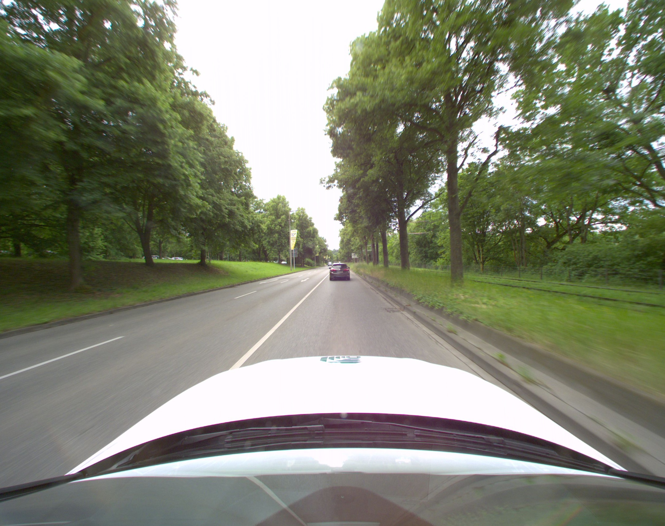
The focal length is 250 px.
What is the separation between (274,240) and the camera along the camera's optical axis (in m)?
56.8

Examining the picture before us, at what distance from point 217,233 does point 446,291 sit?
23698 millimetres

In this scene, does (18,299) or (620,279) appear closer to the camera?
(18,299)

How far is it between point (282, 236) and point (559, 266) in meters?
49.0

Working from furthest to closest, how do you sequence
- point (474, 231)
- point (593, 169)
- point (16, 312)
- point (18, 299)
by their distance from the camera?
point (474, 231) > point (18, 299) > point (16, 312) > point (593, 169)

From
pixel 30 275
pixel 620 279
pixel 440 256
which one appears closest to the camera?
pixel 30 275

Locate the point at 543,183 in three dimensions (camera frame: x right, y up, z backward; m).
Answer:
(4.59, 1.70, -5.54)

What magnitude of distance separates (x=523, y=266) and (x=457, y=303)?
25.8 m

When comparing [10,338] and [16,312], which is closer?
[10,338]

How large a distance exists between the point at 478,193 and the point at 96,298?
15.9m

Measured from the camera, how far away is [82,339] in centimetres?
546

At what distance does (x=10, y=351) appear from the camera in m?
4.85

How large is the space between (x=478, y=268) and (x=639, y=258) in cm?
1899

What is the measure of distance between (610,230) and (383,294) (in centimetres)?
3370

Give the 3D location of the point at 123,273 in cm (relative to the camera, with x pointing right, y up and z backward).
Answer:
(-1360, -78, -1587)

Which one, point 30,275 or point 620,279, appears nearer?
point 30,275

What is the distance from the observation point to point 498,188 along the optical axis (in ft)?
22.7

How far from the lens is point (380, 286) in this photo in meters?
14.0

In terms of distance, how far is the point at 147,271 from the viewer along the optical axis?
1793 cm

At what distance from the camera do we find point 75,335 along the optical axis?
5.87 m

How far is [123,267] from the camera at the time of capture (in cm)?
1689

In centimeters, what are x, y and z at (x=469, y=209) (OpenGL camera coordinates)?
(1623, 631, -3041)

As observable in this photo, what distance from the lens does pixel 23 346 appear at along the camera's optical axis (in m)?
5.13
